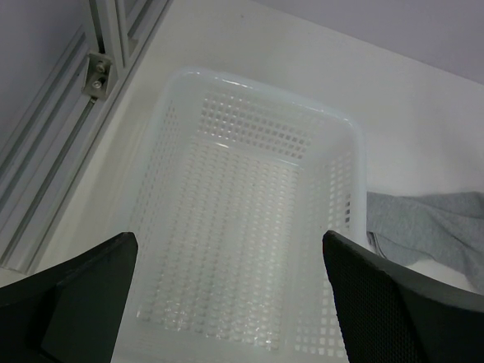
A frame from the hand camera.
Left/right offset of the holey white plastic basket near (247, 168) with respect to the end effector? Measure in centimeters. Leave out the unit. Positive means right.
+2.9
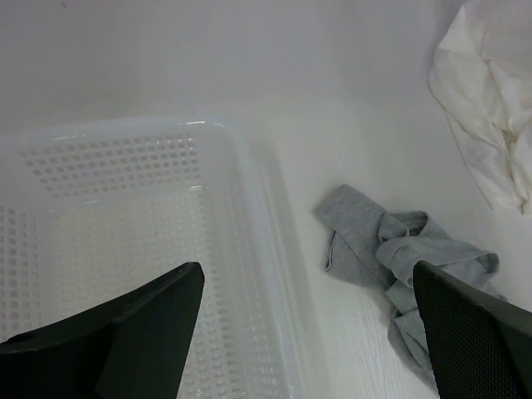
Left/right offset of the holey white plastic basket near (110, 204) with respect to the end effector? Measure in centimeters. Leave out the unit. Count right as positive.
-22.8
